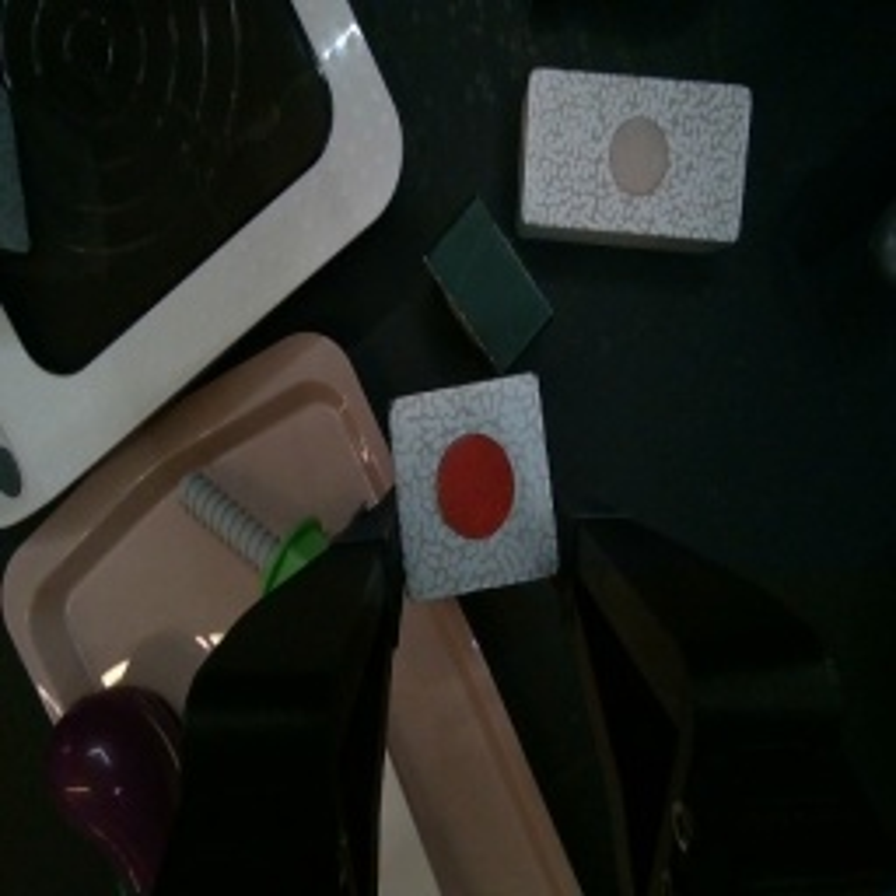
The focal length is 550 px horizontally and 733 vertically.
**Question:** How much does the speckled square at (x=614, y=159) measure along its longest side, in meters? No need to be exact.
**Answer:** 0.07 m.

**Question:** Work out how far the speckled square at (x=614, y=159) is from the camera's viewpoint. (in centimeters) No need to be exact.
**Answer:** 17 cm.

